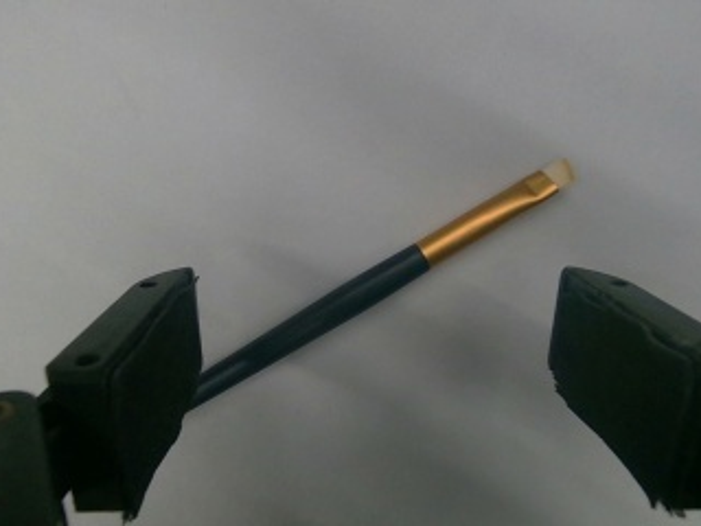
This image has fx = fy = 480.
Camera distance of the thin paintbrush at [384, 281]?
The camera is 113 mm from the thin paintbrush at [384, 281].
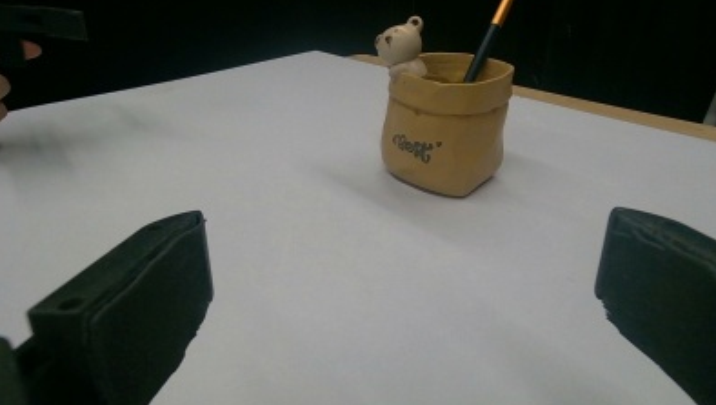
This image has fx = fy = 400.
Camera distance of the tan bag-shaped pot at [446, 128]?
The camera is 236 mm from the tan bag-shaped pot at [446, 128].
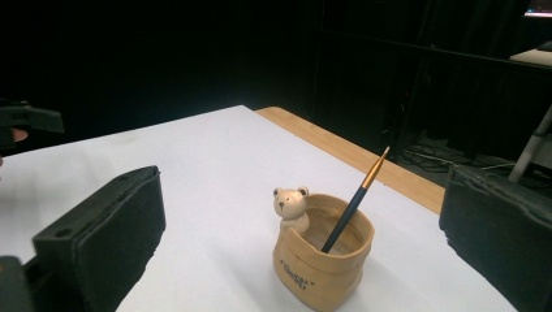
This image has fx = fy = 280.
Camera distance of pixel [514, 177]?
The camera is 1351 mm from pixel [514, 177].
